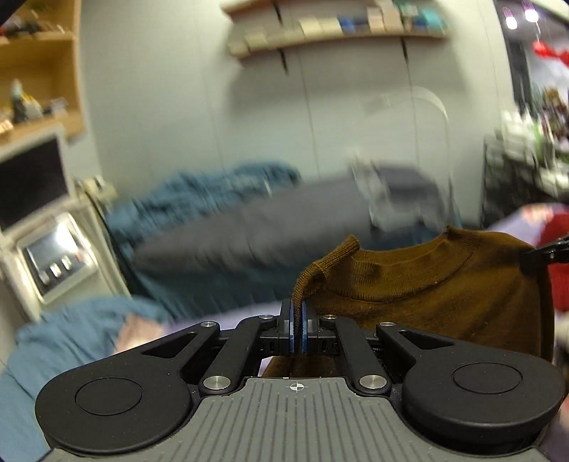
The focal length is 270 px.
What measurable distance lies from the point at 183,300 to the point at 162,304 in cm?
11.9

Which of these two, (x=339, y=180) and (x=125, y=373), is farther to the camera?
(x=339, y=180)

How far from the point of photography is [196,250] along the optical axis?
1017mm

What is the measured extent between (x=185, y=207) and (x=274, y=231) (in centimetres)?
58.3

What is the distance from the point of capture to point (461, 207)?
1.431 metres

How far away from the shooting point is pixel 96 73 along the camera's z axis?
1.401 meters

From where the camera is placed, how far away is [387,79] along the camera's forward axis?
3.932 ft

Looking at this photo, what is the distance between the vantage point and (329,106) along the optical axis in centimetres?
133.4

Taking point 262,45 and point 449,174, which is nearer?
point 262,45

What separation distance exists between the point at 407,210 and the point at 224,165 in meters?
1.196

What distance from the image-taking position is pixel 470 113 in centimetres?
115.7

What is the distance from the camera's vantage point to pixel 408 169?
1.152m

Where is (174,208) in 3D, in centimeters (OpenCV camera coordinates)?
(-62.4, -16.9, 126.6)

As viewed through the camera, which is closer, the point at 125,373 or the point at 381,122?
the point at 125,373

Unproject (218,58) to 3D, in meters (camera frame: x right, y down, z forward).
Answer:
(-0.466, -1.126, 1.296)

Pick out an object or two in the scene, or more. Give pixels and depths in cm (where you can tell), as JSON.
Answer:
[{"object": "small brown knitted sweater", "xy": [420, 284]}, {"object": "grey cushion", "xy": [256, 227], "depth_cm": 107.5}]

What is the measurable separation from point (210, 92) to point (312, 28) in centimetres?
74.3

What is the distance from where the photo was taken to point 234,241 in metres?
1.006
